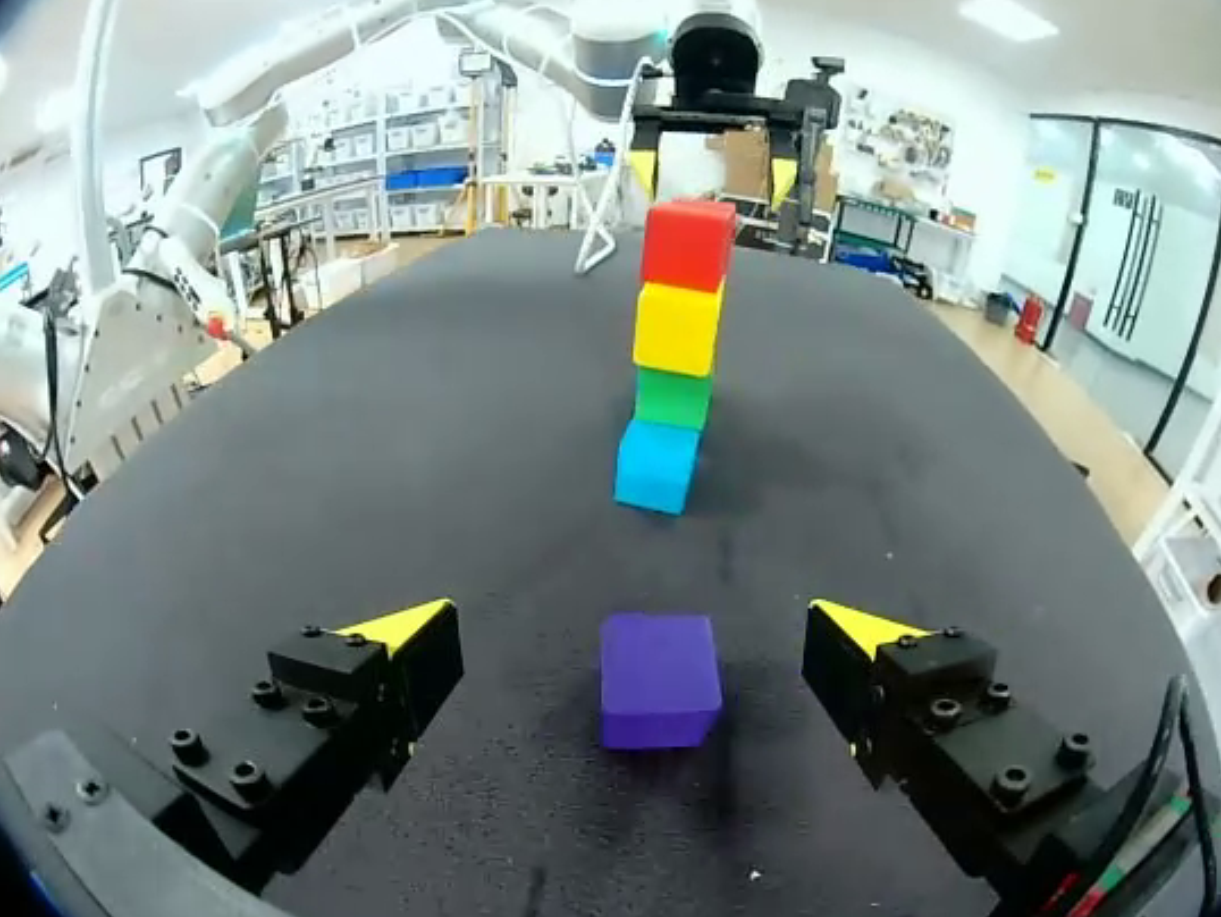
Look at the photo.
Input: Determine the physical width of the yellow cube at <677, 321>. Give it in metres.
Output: Close to 0.031 metres.
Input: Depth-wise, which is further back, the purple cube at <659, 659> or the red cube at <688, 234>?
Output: The red cube is the more distant one.
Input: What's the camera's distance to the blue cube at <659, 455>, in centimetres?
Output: The blue cube at <659, 455> sits about 19.3 centimetres away.
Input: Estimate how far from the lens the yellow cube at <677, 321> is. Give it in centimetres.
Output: Depth: 17.4 centimetres.
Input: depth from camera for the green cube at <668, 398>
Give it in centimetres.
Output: Roughly 19.7 centimetres from the viewpoint.
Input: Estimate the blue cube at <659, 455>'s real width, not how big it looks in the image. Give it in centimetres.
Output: Just about 3.1 centimetres.
